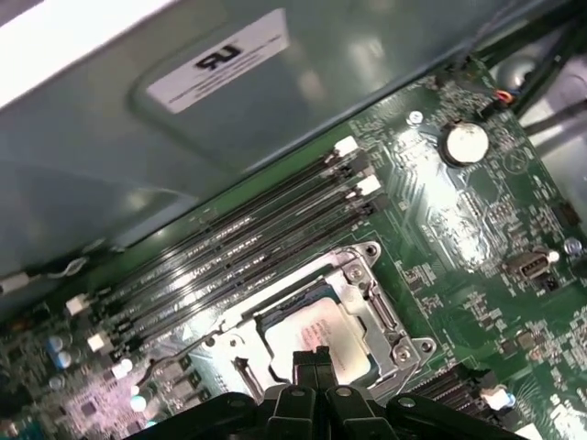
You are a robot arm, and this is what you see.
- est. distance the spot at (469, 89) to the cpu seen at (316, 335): 13.5 cm
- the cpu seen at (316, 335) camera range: 17.6 cm
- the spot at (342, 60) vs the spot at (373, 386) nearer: the spot at (342, 60)
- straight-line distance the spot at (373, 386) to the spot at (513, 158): 13.3 cm
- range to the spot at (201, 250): 18.4 cm
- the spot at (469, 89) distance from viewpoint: 16.5 cm
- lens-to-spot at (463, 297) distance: 18.1 cm
